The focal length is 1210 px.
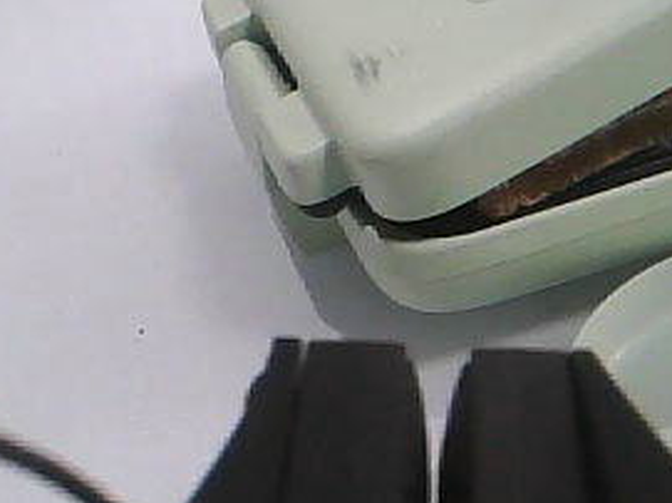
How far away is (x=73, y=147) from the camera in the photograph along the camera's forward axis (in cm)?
64.1

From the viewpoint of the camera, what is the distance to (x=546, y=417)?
0.102 meters

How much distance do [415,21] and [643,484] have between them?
14.44 inches

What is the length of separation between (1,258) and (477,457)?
1.620 ft

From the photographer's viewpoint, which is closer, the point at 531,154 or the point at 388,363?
the point at 388,363

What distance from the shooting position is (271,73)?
0.498m

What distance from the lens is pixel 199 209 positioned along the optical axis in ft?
1.870

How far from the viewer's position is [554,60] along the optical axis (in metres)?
0.394

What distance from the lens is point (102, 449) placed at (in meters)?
0.448

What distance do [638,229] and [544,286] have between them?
0.040 m

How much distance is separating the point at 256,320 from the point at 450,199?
12.2 centimetres

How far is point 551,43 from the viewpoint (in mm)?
396

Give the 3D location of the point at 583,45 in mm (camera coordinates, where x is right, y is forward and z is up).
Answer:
(82, 393, 68)

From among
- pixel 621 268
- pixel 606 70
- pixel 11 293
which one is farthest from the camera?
pixel 11 293

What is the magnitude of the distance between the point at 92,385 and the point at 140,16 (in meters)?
0.356

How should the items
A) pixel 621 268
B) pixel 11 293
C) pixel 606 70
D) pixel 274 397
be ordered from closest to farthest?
1. pixel 274 397
2. pixel 606 70
3. pixel 621 268
4. pixel 11 293

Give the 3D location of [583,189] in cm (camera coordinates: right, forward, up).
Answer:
(8.8, 42.6, 2.2)

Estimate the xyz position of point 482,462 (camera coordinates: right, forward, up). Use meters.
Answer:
(0.011, 0.096, -0.016)

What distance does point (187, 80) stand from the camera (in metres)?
0.686

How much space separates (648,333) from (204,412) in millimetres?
163

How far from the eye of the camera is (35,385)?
0.485 m

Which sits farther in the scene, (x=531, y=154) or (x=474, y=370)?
(x=531, y=154)

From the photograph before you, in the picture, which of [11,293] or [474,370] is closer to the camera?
[474,370]
